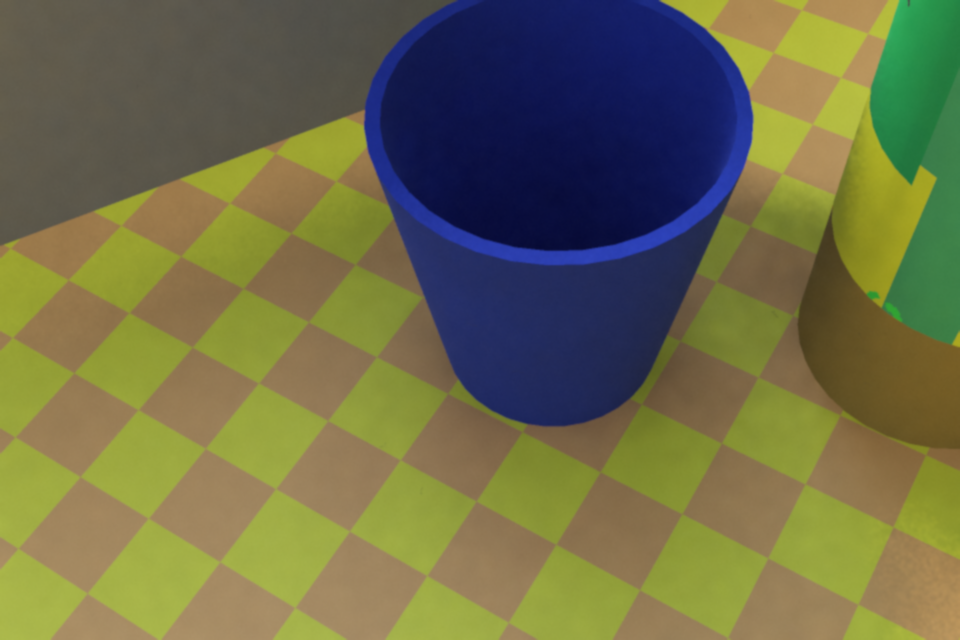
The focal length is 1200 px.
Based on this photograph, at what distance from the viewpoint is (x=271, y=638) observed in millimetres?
250

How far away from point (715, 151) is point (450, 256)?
2.36 inches

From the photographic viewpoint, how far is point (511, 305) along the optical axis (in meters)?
0.223

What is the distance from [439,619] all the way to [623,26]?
0.423 ft

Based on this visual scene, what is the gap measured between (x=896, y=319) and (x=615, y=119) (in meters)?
0.073

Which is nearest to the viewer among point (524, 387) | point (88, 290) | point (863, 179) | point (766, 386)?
point (863, 179)

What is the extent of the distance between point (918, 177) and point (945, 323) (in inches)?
1.37

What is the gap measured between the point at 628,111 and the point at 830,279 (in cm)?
5.7

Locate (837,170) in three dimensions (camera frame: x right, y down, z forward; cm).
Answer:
(9.4, -3.9, 31.6)

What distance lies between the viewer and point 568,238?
0.971ft

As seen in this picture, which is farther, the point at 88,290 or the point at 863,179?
the point at 88,290

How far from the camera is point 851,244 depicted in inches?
9.61

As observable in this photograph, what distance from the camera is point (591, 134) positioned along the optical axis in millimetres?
271

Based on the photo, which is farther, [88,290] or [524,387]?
[88,290]

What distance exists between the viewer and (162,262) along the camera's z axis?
30.6cm

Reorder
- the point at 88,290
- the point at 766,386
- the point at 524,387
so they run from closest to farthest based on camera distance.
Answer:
the point at 524,387 → the point at 766,386 → the point at 88,290

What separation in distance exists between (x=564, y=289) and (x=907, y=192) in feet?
0.214

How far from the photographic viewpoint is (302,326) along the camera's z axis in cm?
29.4

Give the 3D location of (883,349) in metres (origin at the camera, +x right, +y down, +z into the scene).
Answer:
(0.084, 0.006, 0.251)

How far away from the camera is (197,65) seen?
0.296m

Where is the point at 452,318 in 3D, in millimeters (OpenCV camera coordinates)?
(-6, 0, 244)

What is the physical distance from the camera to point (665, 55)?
0.245 m

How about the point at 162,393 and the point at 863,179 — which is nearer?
the point at 863,179
